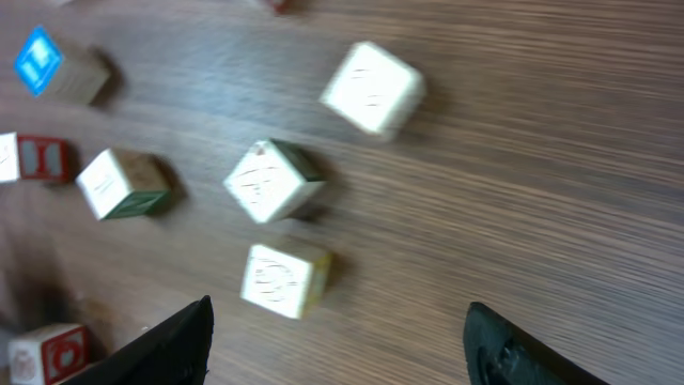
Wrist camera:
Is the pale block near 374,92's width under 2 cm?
no
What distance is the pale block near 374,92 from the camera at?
14.7 cm
